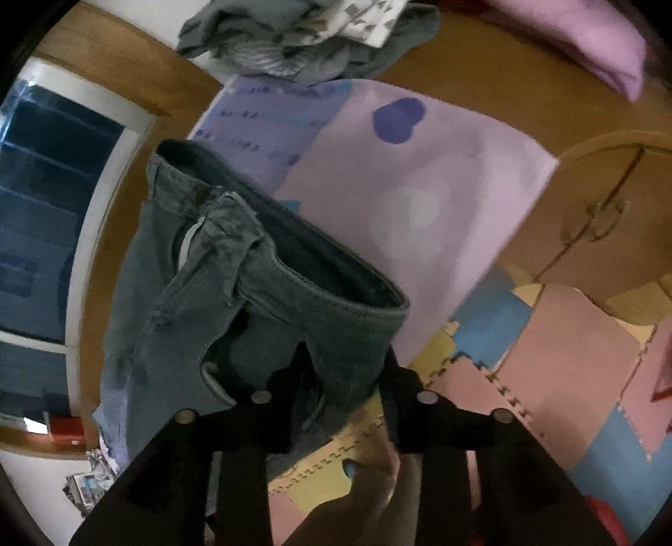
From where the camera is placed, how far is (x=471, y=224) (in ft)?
0.353

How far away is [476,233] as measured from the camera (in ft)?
0.349

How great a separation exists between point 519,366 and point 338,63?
2.843 ft

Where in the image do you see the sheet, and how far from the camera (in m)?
(441, 188), 0.117 m

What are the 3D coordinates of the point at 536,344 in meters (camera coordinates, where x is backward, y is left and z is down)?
(-0.620, -0.621, 0.199)

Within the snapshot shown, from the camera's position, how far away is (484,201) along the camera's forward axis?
10.5cm

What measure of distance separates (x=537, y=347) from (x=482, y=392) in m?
0.233

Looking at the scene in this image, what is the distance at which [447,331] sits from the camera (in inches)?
30.66

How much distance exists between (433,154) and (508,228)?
0.186 feet

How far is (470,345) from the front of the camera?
2.398 ft

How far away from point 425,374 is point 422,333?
2.594 ft

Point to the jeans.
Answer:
(201, 294)

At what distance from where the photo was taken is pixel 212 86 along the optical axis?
0.934 ft

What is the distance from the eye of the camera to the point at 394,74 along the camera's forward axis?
0.555 feet

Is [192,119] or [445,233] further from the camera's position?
[192,119]

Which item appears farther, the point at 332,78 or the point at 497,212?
the point at 332,78

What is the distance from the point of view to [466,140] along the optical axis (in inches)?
4.39

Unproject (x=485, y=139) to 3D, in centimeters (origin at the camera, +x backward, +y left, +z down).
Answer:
(-10.5, -7.7, -7.4)

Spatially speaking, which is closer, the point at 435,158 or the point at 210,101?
the point at 435,158
